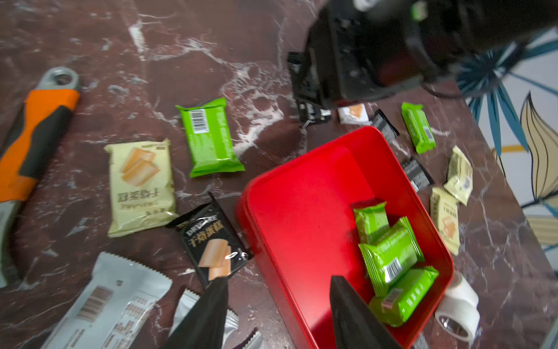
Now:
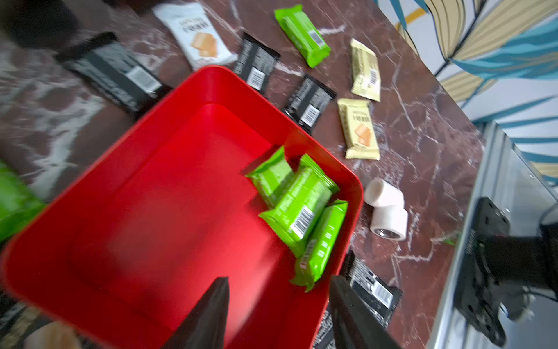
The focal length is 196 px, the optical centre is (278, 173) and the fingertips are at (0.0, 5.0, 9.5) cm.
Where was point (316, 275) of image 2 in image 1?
[403, 318]
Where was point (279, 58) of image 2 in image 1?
[397, 136]
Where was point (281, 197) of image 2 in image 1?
[381, 240]
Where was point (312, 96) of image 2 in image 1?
[416, 175]
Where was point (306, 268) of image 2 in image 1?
[392, 308]
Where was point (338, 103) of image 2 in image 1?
[432, 190]
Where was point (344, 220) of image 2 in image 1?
[431, 286]
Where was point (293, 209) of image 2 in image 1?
[388, 255]
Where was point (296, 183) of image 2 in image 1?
[394, 235]
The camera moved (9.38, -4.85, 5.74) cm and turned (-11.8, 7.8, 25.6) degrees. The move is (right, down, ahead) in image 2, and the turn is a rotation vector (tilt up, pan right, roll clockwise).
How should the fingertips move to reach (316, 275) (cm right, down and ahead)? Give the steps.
In image 1: (403, 318)
Lens distortion: small
Corrected for the turn = (403, 318) rotated by (11.8, -7.8, -25.6) degrees = (393, 206)
Parallax in x = 393 − 316 = 77 px
Pixels from centre = 393 − 278 = 115 px
Depth = (focal length × move right − pixels from centre × move ahead) ÷ parallax = (196 × 9.38 − 115 × 5.74) ÷ 77 = (1838.48 − 660.1) ÷ 77 = 1178.38 ÷ 77 = 15.3 cm
Right of the camera ≈ 3.0 cm
Down from the camera ≈ 7.5 cm
Offset = (right, down, depth) − fingertips = (3.0, 7.5, 15.3) − (0.0, 5.0, 9.5) = (3.0, 2.5, 5.8) cm
Between the fingers? no
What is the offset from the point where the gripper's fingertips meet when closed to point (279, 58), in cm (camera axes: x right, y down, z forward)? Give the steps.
In image 1: (397, 136)
Lens distortion: small
Corrected for the turn = (397, 136) rotated by (11.8, -7.8, -25.6) degrees = (336, 53)
Parallax in x = 336 − 279 = 57 px
Pixels from centre = 336 − 278 = 58 px
Depth = (focal length × move right − pixels from centre × move ahead) ÷ parallax = (196 × 9.38 − 58 × 5.74) ÷ 57 = (1838.48 − 332.92) ÷ 57 = 1505.56 ÷ 57 = 26.4 cm
Right of the camera ≈ 0.2 cm
Down from the camera ≈ -14.5 cm
Offset = (right, down, depth) − fingertips = (0.2, -14.5, 26.4) − (0.0, 5.0, 9.5) = (0.2, -19.5, 16.9) cm
Between the fingers? no
